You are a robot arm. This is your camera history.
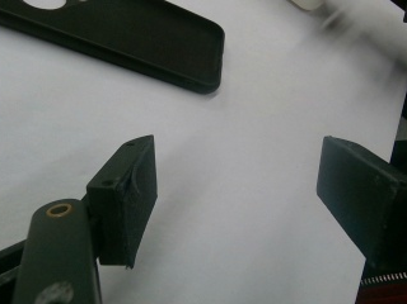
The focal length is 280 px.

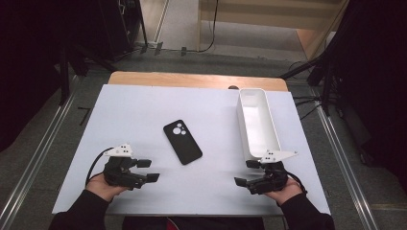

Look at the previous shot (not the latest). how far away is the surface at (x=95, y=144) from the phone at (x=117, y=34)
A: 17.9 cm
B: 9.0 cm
B
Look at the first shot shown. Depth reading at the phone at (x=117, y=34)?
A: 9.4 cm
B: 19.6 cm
B
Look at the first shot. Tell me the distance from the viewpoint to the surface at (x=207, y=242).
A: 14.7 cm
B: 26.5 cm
A
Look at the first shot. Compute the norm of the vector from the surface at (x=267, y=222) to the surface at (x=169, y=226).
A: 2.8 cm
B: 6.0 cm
B
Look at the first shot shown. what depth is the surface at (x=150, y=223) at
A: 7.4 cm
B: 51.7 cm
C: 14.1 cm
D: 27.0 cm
C
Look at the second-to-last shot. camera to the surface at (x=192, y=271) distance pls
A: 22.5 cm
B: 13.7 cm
B
